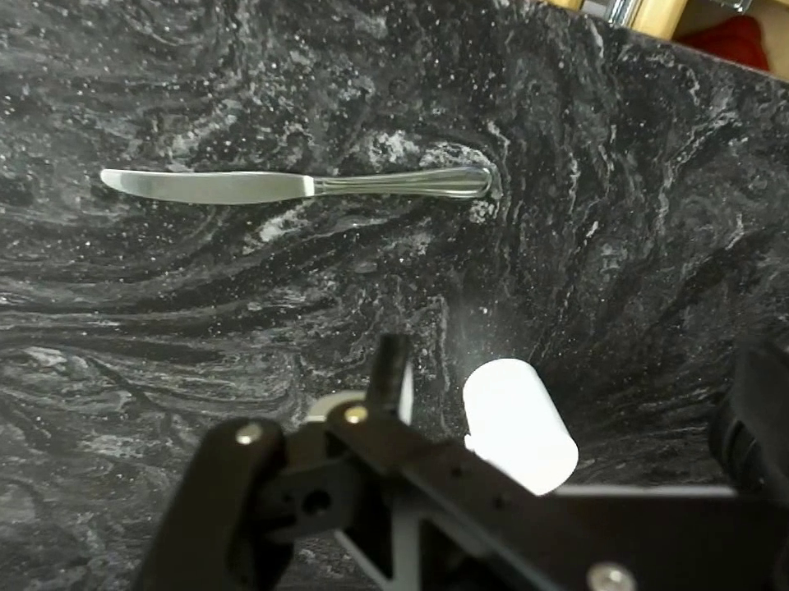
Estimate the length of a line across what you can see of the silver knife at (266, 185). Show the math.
Physical size ≈ 23.3 cm
Opposite edges: (108, 187), (498, 184)
Size in pixels = sqrt((498 - 108)^2 + (187 - 184)^2) = 390 px
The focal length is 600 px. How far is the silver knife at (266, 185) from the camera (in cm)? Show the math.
Distance = focal length * physical size / size in pixels = 600 * 23.3 / 390 = 35.8 cm
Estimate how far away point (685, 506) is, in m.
0.094
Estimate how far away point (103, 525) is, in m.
0.497
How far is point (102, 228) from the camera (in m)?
0.362
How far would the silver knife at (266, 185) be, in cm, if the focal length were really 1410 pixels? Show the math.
Distance = focal length * physical size / size in pixels = 1410 * 23.3 / 390 = 84.2 cm
